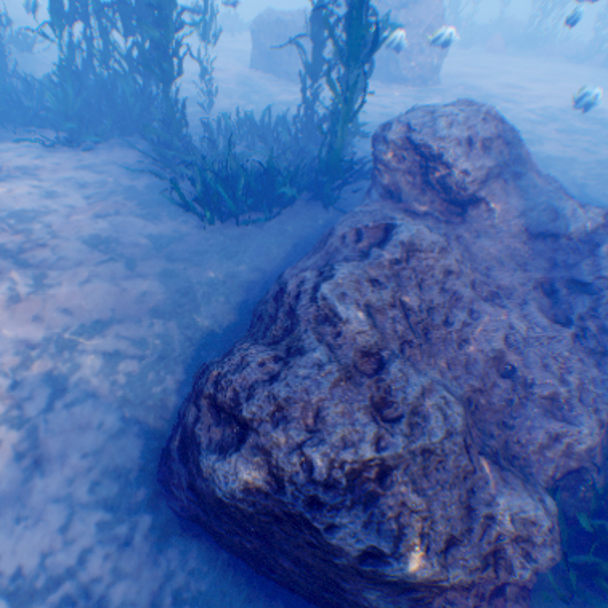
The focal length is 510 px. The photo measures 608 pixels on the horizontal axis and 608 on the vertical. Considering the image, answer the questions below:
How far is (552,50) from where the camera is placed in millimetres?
27918

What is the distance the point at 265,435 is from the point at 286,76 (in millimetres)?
17240

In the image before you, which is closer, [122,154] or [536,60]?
[122,154]

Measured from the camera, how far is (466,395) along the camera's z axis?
517 centimetres

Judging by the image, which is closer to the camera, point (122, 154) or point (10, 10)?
point (122, 154)

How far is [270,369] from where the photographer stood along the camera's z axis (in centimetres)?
424

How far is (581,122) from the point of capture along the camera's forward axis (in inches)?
621

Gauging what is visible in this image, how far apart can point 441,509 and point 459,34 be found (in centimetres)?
3772

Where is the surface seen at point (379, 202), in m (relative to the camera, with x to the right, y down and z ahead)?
(0.95, -1.34, 7.26)

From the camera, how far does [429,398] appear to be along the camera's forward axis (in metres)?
4.45

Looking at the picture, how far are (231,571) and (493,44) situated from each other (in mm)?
28927

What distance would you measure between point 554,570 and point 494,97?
1642cm

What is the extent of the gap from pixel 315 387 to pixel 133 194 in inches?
236

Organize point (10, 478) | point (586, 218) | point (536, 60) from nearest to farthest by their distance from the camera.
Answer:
point (10, 478) < point (586, 218) < point (536, 60)

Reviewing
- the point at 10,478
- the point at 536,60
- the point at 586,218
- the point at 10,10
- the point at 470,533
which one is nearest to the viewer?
the point at 470,533

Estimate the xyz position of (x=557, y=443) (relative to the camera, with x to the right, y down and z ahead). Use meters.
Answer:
(2.37, 1.36, 5.28)

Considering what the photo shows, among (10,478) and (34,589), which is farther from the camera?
(10,478)

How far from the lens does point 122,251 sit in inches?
278

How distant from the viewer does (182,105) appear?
956 cm

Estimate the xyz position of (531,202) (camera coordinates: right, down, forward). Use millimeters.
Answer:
(2778, -1240, 7060)

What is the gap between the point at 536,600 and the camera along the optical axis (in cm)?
495

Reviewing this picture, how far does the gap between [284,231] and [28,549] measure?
5.46 meters

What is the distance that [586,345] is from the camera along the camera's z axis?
6.00 metres
